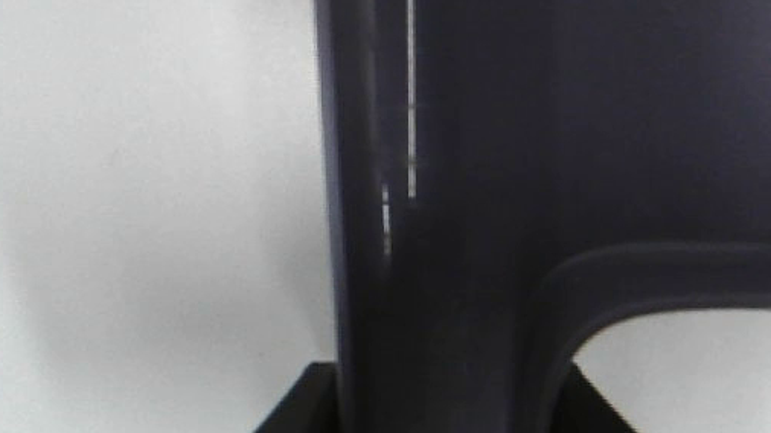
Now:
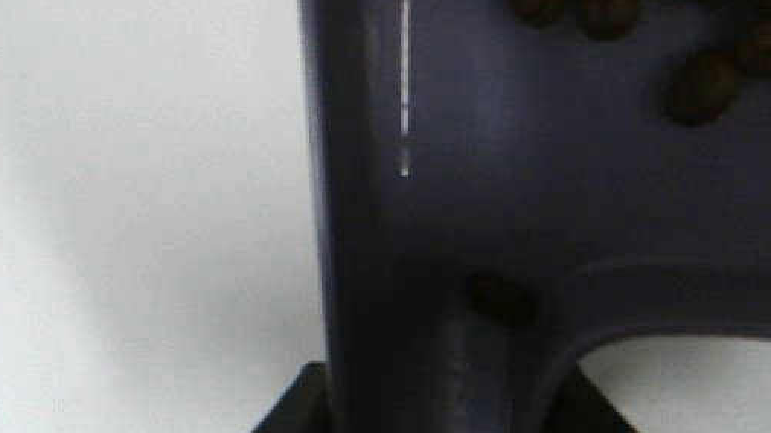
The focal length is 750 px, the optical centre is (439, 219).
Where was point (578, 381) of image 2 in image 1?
on the gripper
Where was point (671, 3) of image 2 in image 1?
out of view
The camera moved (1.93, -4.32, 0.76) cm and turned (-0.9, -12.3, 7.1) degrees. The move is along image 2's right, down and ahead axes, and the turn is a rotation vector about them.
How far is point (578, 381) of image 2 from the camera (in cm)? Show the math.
In image 1: it moves with the camera, so can't triangulate
Depth by eye ~ 10.8 cm
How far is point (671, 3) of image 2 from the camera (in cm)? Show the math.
In image 1: out of view, so can't triangulate
Depth by eye ~ 12.3 cm
